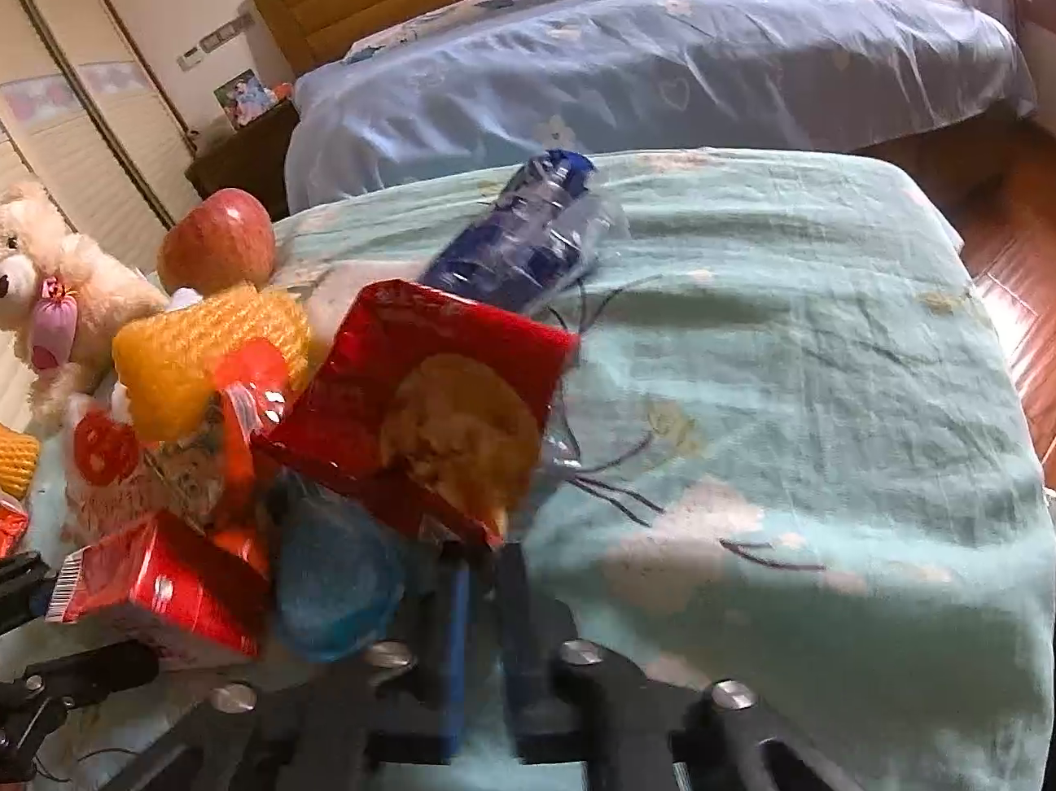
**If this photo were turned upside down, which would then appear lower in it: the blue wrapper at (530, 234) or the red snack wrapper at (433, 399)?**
The blue wrapper.

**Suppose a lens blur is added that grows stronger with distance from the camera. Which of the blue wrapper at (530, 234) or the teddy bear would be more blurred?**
The teddy bear.

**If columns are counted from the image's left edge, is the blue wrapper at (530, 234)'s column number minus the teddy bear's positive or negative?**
Positive.

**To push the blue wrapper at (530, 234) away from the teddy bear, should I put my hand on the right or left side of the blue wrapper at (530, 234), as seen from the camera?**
Left.

